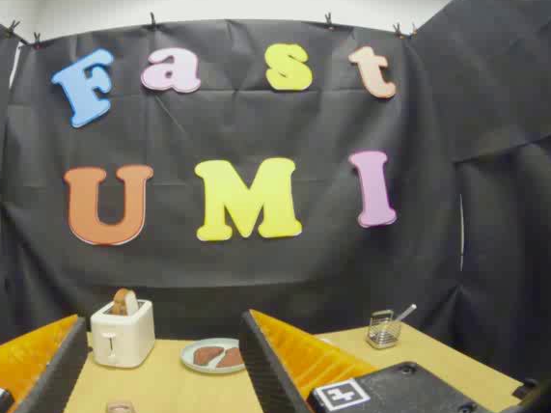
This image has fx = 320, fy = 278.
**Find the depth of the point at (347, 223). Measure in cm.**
Approximately 110.8 centimetres.

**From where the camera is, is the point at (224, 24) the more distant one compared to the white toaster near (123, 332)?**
Yes.

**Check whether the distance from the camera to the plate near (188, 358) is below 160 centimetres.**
Yes.

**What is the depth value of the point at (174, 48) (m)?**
Approximately 1.160 metres.

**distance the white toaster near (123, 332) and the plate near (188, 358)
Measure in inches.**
Approximately 7.2 inches.

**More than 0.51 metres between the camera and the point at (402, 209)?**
Yes.

